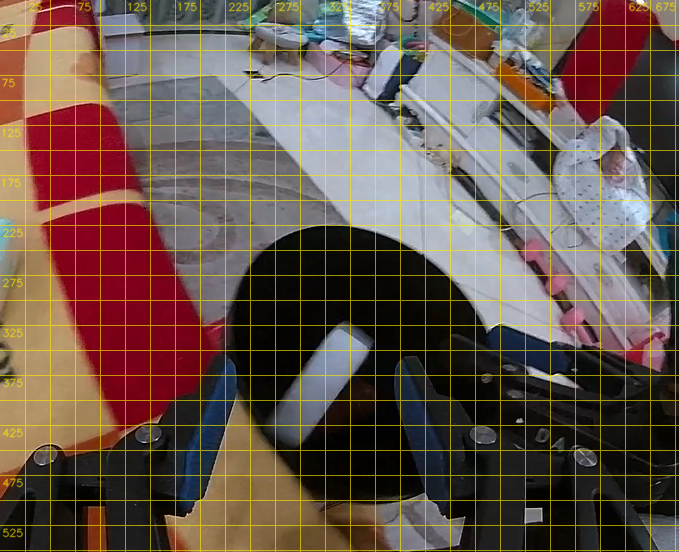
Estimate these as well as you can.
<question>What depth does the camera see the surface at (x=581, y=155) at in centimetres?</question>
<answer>Approximately 104.8 cm</answer>
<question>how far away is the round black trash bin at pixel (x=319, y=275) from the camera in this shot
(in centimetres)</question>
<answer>Approximately 28.4 cm</answer>
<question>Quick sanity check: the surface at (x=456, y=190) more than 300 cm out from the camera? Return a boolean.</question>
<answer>False</answer>
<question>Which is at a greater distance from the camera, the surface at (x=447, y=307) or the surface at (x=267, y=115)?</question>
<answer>The surface at (x=267, y=115)</answer>
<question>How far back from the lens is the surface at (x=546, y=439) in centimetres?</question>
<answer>Approximately 11.2 cm</answer>
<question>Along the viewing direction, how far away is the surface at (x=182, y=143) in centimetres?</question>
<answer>Approximately 96.0 cm</answer>
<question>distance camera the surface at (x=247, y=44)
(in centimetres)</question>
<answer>Approximately 163.6 cm</answer>
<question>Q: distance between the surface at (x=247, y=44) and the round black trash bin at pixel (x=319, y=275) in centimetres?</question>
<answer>Approximately 189.6 cm</answer>
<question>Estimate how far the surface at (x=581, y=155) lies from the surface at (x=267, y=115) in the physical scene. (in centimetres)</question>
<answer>Approximately 115.2 cm</answer>
